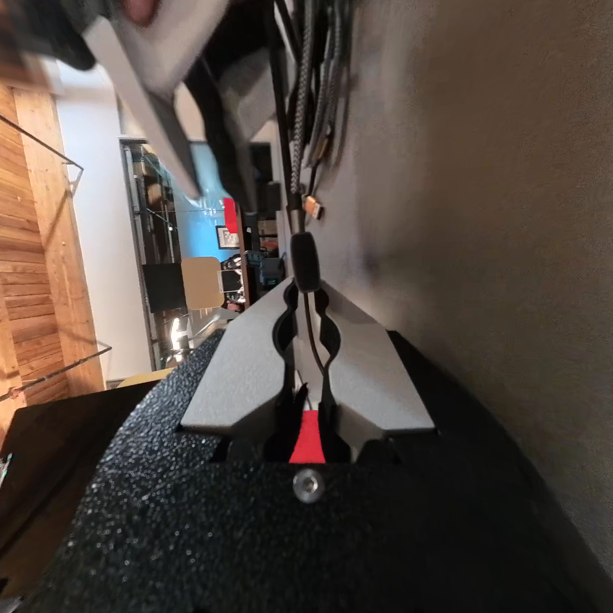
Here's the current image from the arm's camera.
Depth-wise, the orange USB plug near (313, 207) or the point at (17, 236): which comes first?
The orange USB plug near (313, 207)

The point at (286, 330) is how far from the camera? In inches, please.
4.0 in

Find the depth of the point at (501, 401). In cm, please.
7.0 cm

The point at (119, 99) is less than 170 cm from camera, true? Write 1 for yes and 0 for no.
0

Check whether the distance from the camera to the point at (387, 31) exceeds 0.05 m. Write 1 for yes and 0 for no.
1

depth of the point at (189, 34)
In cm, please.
9.4 cm

